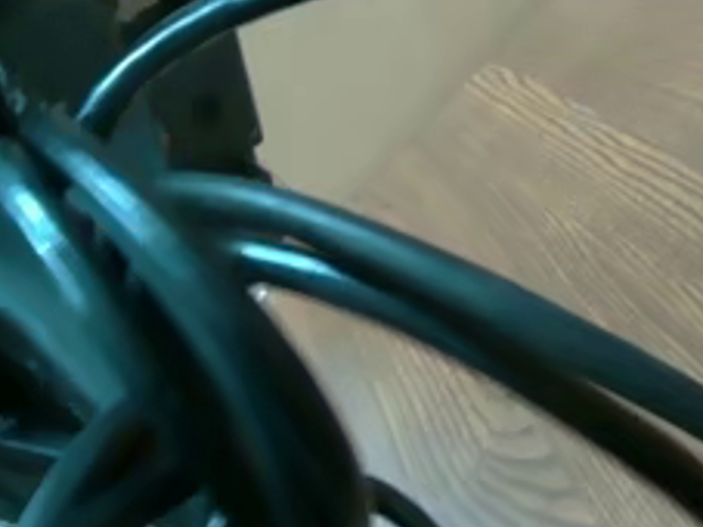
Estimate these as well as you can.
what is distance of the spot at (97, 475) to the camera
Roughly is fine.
Roughly 9 cm from the viewpoint.
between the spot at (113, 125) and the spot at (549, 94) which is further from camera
Probably the spot at (549, 94).
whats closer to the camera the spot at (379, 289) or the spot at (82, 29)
The spot at (379, 289) sits closer.
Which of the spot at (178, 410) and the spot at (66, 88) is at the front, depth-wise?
That would be the spot at (178, 410).
